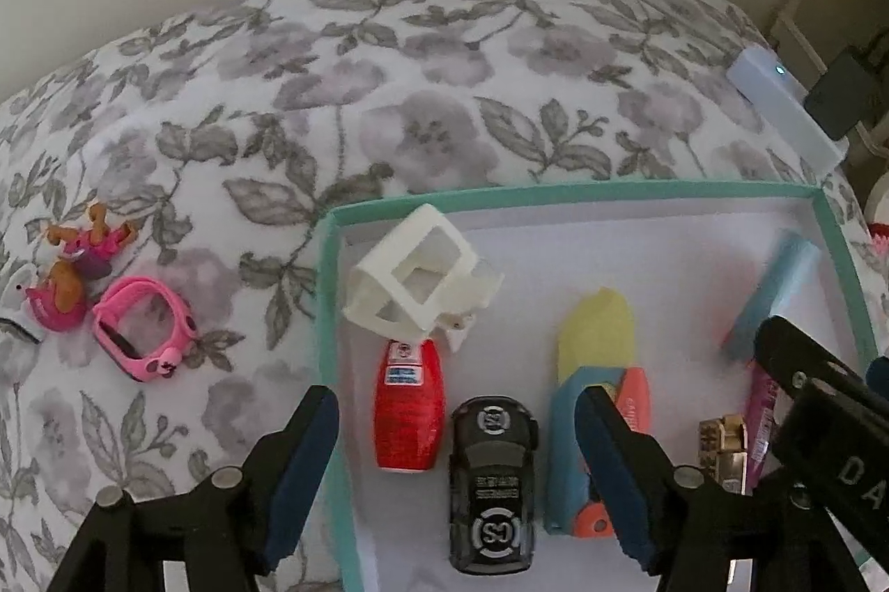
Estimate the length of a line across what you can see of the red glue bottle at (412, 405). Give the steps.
Actual size ≈ 2.8 cm
Edges: (373, 404), (446, 406)
Size in pixels = √((446 - 373)² + (406 - 404)²) = 73 px
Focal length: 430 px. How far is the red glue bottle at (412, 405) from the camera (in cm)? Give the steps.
Distance = focal length × actual size / size in pixels = 430 × 2.8 / 73 = 16.5 cm
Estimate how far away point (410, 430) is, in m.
0.154
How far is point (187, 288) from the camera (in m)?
0.194
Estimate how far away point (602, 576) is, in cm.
14.8
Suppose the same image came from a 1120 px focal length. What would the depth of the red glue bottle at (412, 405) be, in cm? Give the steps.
Distance = focal length × actual size / size in pixels = 1120 × 2.8 / 73 = 43.0 cm
